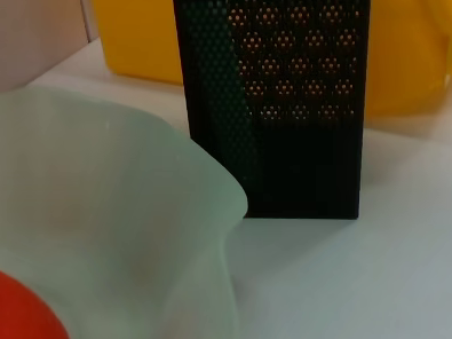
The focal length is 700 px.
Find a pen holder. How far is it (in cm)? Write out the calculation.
Position in the image: (278, 83)
Opposite edges: (183, 82), (365, 82)
Size in pixels = 365 - 183 = 182 px
Physical size ≈ 7.0 cm
Depth = focal length · physical size / size in pixels = 700 · 7.0 / 182 = 26.9 cm
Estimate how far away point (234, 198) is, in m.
0.23
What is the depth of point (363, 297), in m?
0.27
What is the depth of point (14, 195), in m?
0.30
